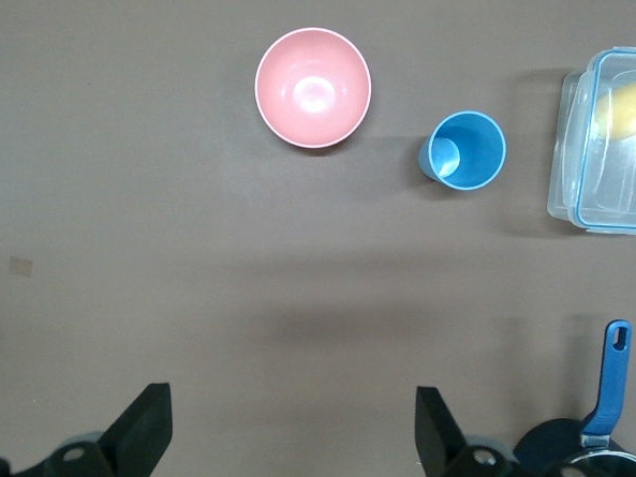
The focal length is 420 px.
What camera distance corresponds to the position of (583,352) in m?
0.575

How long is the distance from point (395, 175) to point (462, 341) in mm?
250

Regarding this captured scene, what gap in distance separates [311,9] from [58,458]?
54.8cm

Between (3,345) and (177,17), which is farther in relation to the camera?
(3,345)

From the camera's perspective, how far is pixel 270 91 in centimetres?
50.6

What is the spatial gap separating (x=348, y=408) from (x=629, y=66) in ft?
1.815

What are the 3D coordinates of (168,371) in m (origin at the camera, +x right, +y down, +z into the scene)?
(-0.209, 0.187, 0.581)

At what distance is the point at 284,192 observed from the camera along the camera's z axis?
0.551m

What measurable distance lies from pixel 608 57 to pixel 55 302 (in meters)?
0.752

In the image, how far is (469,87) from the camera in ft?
1.754

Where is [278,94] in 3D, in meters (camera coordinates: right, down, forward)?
(-0.049, -0.177, 0.513)

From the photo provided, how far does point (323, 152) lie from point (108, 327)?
379mm

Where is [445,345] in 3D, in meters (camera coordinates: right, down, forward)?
(0.179, 0.150, 0.575)

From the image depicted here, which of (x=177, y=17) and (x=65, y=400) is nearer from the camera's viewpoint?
(x=177, y=17)

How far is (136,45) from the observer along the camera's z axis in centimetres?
53.0

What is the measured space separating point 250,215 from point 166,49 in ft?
0.772

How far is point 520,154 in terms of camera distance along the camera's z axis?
0.545 meters

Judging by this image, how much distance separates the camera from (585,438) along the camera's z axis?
0.516 metres

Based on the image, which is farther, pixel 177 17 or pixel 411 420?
pixel 411 420

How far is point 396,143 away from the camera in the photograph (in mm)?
543

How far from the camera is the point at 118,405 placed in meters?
0.587
